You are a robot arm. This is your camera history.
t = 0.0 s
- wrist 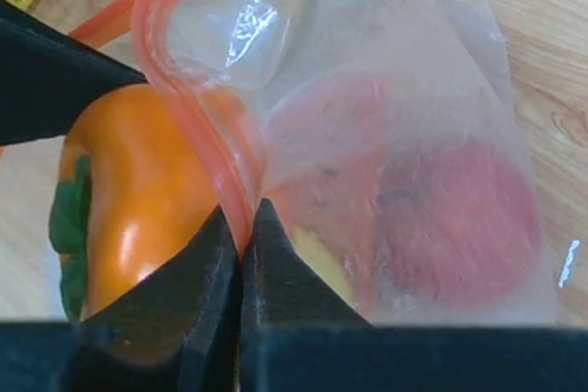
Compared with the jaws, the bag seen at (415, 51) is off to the right.
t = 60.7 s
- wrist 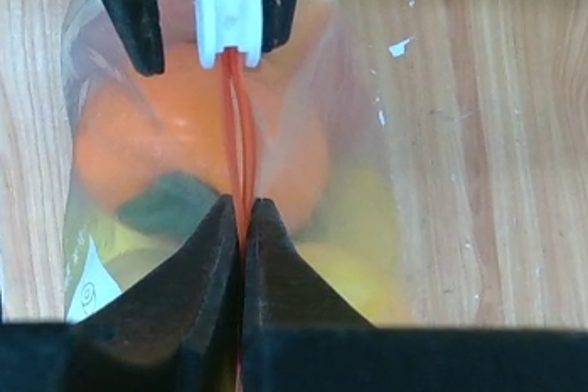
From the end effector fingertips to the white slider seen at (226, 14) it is 2.2 inches.
